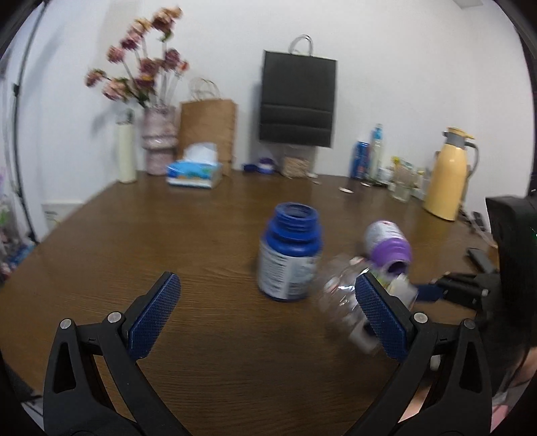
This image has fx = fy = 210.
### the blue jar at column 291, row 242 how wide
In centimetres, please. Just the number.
6.0

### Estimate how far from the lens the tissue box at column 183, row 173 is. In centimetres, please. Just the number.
52.2

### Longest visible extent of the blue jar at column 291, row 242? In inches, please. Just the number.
4.2

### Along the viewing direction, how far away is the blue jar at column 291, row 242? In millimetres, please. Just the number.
191

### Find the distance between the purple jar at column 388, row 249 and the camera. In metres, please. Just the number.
0.233

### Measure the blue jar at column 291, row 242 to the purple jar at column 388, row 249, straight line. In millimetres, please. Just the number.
143

